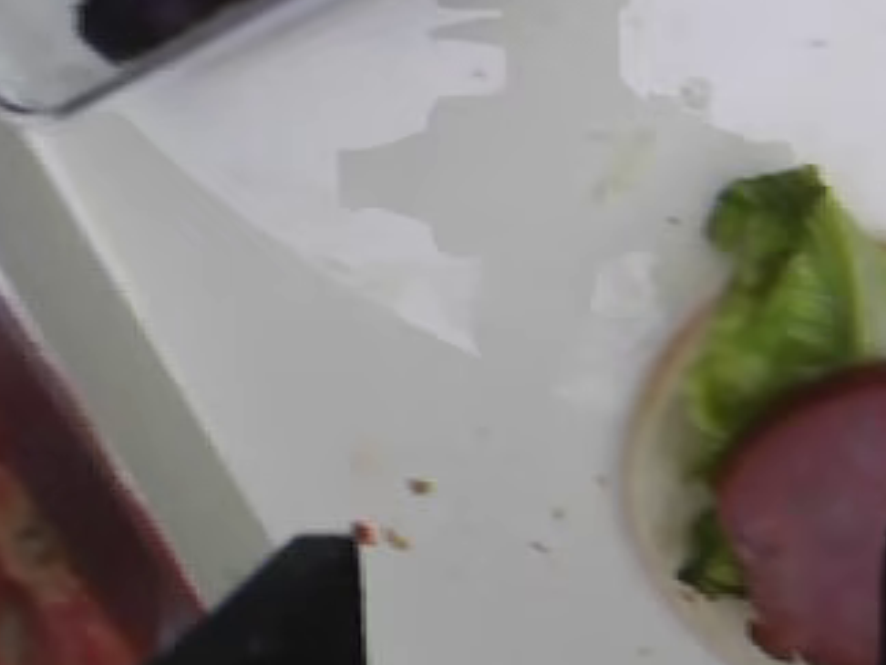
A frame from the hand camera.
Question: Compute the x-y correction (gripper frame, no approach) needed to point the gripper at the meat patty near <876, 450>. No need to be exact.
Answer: right 5 cm / down 4 cm

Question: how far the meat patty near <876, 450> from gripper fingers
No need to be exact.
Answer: 12 cm

